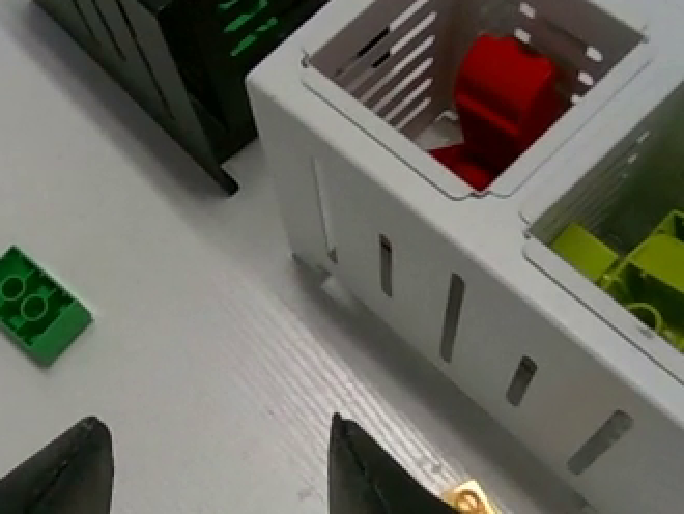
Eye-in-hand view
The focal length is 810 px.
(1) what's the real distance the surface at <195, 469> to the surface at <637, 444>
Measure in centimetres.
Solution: Around 18.6 cm.
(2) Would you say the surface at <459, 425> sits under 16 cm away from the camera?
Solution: Nope.
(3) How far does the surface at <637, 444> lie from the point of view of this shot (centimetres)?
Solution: Around 24.1 cm.
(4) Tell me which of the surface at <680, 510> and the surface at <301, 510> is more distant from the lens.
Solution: The surface at <301, 510>.
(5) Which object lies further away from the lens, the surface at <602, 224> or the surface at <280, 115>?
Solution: The surface at <602, 224>.
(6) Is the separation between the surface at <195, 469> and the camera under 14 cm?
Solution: Nope.
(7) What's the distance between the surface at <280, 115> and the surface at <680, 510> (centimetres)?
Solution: Around 17.5 cm.
